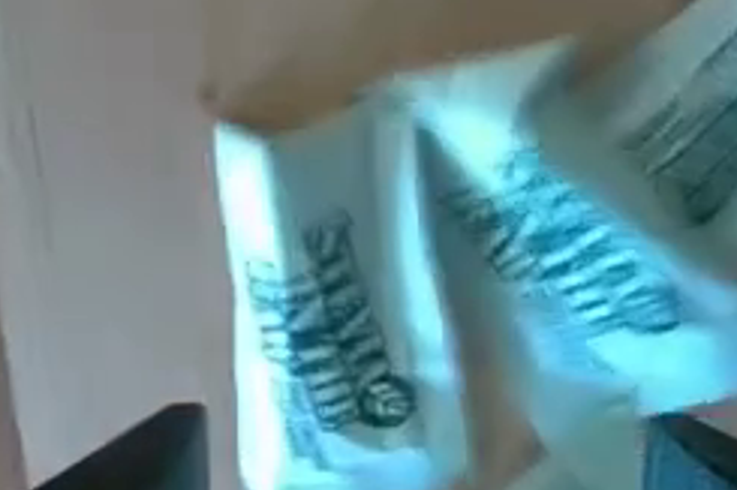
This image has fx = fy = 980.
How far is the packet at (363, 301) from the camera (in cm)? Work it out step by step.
True size ≈ 2.8 cm
Edges: (237, 318), (440, 292)
Size in pixels = √((440 - 237)² + (318 - 292)²) = 205 px
Depth = focal length · true size / size in pixels = 980 · 2.8 / 205 = 13.4 cm
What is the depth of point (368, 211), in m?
0.127
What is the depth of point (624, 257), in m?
0.123
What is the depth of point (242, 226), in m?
0.127
